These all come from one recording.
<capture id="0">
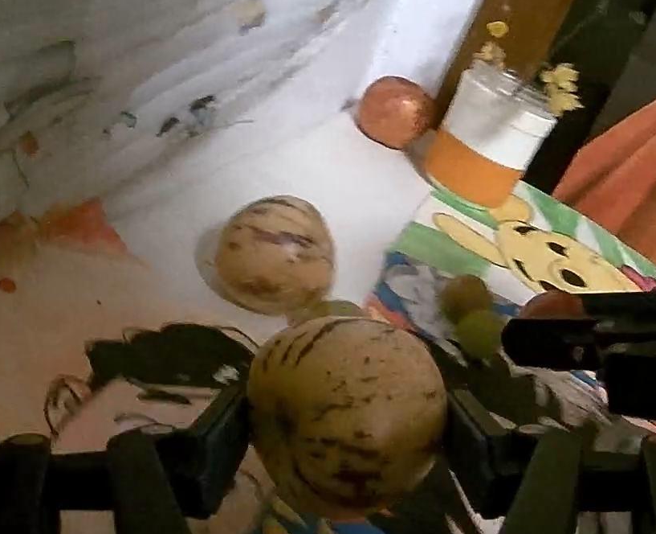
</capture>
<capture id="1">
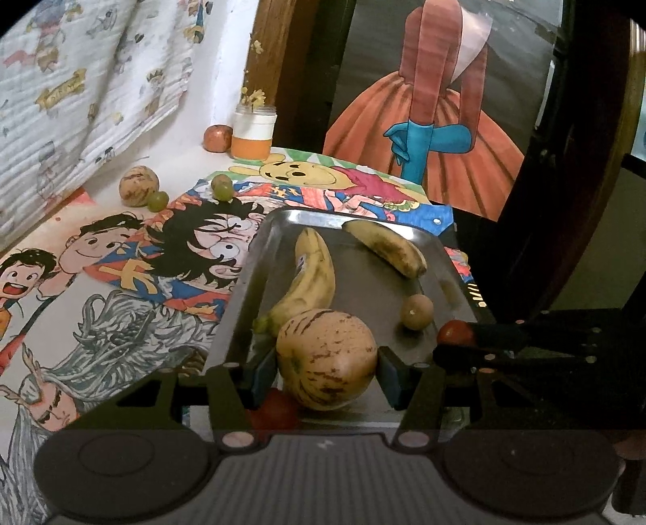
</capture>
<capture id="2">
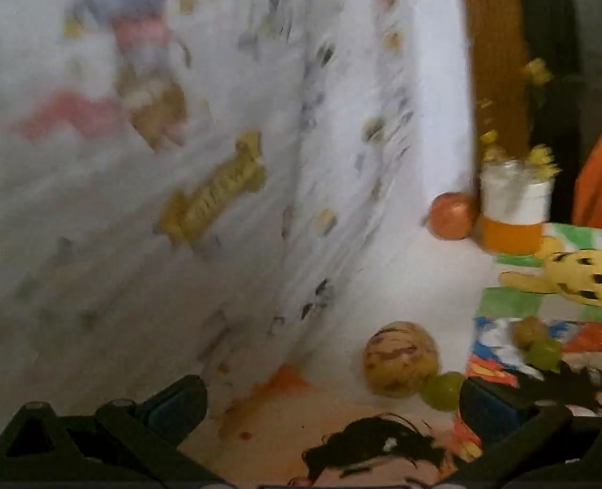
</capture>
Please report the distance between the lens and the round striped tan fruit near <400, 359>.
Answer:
About 237 millimetres from the camera.
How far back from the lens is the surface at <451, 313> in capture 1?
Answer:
It's roughly 258 millimetres from the lens.
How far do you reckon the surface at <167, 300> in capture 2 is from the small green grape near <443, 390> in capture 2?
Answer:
roughly 183 millimetres
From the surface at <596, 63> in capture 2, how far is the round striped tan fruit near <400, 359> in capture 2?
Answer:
I get 681 millimetres.
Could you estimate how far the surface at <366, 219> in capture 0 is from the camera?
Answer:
The surface at <366, 219> in capture 0 sits about 390 millimetres away.
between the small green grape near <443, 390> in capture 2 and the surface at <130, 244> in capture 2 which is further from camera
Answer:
The small green grape near <443, 390> in capture 2, it's more distant.
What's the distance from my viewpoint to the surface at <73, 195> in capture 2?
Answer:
It's about 118 millimetres away.
